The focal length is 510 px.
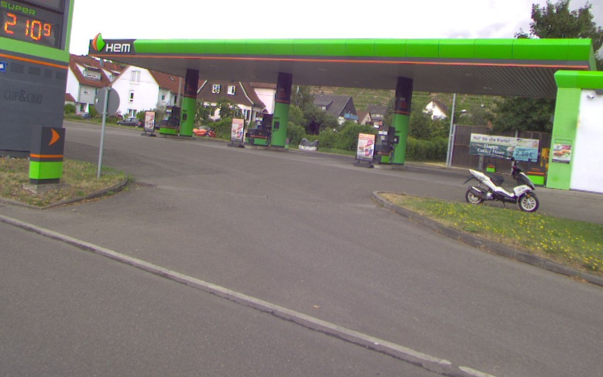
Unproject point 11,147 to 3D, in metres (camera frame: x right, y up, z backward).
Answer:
(-6.52, 0.89, -11.47)

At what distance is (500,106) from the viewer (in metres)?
41.0

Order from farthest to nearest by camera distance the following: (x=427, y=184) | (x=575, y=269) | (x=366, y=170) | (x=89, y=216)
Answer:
(x=366, y=170), (x=427, y=184), (x=89, y=216), (x=575, y=269)

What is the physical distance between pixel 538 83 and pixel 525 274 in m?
18.2

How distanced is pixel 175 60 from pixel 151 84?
46.3 metres

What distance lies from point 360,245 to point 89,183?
223 inches

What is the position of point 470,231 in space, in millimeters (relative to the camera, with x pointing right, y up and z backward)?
(3003, -728, -9195)

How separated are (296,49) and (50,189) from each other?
16.8m

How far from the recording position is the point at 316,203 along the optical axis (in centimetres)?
1160

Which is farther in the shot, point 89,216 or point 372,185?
point 372,185

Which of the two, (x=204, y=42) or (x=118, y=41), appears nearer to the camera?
(x=204, y=42)

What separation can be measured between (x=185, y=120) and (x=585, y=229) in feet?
91.6

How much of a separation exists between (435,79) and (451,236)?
58.0ft

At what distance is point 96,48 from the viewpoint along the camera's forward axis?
31847mm

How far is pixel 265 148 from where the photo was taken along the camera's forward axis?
28457 mm

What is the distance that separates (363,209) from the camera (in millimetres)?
11170

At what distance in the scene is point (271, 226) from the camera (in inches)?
340

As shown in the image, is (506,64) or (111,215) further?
(506,64)

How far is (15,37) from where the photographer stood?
1140 cm

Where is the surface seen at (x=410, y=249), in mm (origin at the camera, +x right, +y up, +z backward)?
(1690, -907, -8061)

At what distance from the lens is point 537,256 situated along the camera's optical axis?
26.1 ft

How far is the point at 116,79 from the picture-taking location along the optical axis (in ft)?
250

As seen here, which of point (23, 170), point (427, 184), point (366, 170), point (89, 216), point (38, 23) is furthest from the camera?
point (366, 170)
